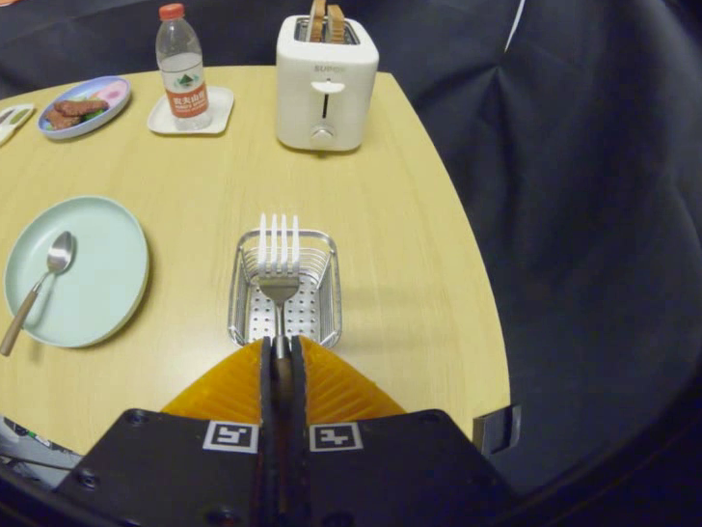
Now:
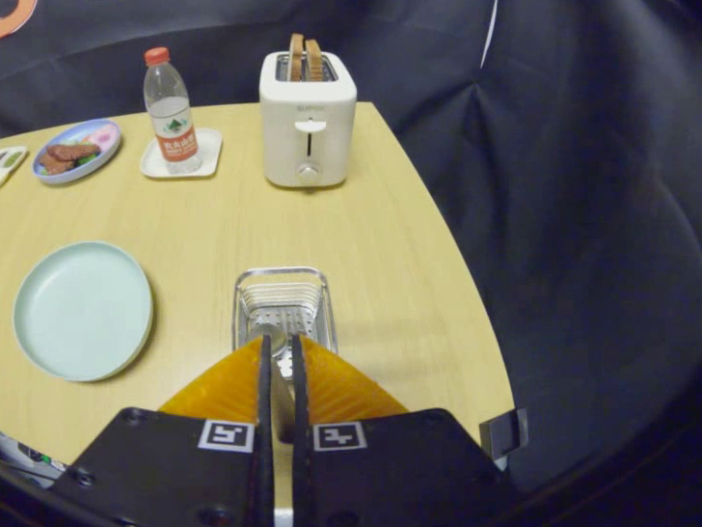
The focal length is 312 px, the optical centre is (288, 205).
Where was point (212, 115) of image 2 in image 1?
[225, 75]
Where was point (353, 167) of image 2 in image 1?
[369, 134]
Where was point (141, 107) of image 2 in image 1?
[153, 65]
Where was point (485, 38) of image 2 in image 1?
[511, 24]
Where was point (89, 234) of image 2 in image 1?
[90, 190]
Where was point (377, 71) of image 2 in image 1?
[399, 46]
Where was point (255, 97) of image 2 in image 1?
[271, 60]
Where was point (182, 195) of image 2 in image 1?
[189, 152]
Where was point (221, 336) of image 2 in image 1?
[218, 301]
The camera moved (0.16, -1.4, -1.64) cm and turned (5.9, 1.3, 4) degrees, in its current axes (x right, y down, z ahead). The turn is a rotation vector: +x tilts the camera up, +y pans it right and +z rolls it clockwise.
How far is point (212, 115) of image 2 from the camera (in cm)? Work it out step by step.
In image 1: (225, 75)
Lens distortion: too large to triangulate
Estimated depth ~ 64.1 cm
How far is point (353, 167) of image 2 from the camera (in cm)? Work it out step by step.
In image 1: (369, 134)
Lens distortion: too large to triangulate
Estimated depth ~ 49.7 cm
